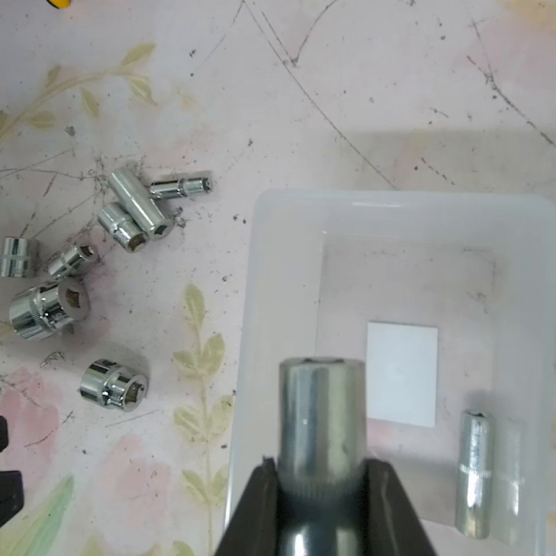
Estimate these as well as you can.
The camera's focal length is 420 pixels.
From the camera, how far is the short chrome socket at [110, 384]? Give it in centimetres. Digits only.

24.1

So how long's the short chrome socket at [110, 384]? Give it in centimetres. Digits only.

3.6

